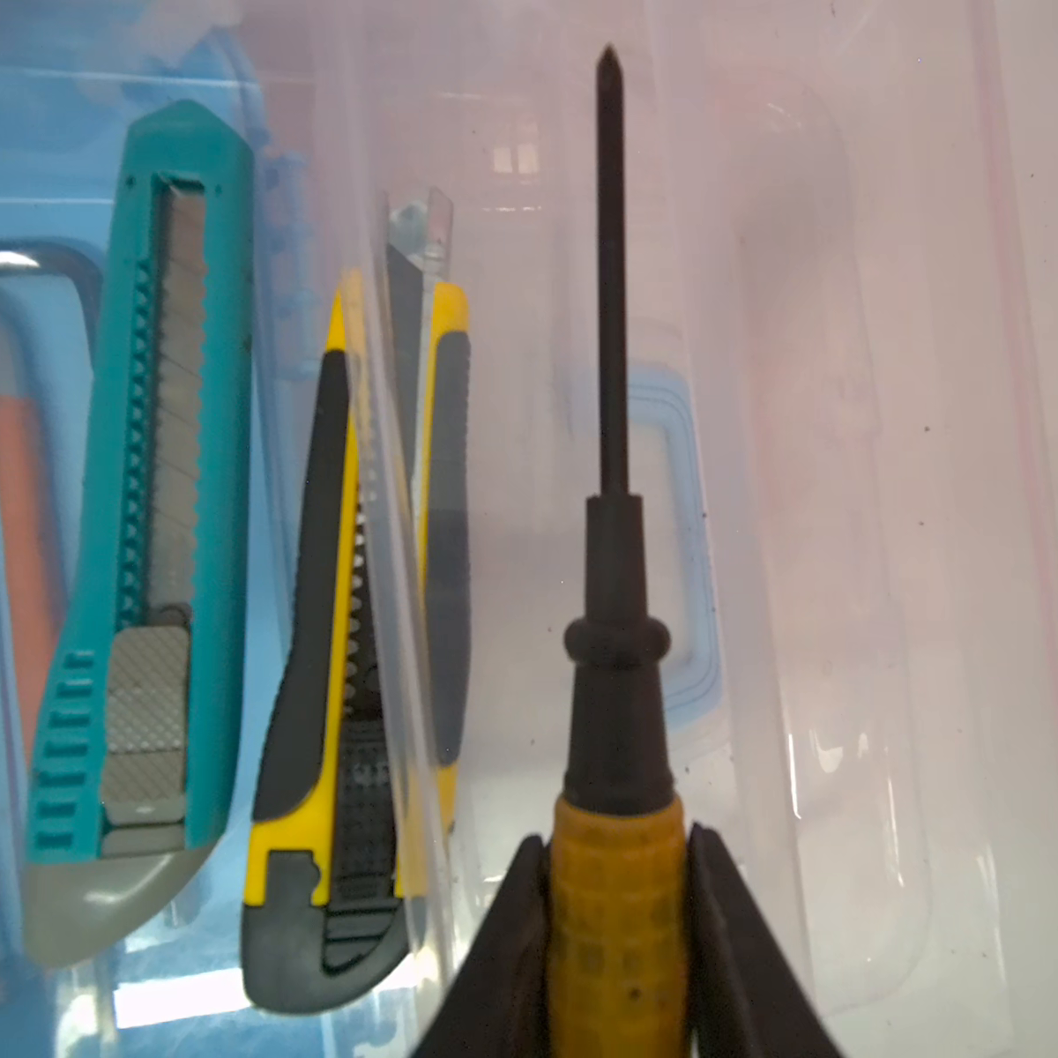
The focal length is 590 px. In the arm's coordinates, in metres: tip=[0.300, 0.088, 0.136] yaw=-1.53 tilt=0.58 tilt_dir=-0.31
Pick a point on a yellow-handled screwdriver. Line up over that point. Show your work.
Yellow-handled screwdriver: at (615, 914)
Going straight down, the gripper lands at: (603, 864)
Error right in the picture ≈ -0.002 m
Error up in the picture ≈ 0.002 m
Picture right, in the arm's axes = (cos(yaw), sin(yaw)) = (cos(-1.53), sin(-1.53)) = (0.041, -0.999)
Picture up, in the arm's axes = (-sin(yaw), cos(yaw)) = (0.999, 0.041)
Move = error right · picture right + error up · picture up = -0.002 · (0.041, -0.999) + 0.002 · (0.999, 0.041) = (0.002, 0.002) m
Goal = tip + move = (0.300, 0.088) + (0.002, 0.002) = (0.302, 0.090) m
Distance to move = √(0.002² + 0.002²) = 0.003 m
Lined up before moving (within 0.02 m)? 0.003 < 0.02, so yes
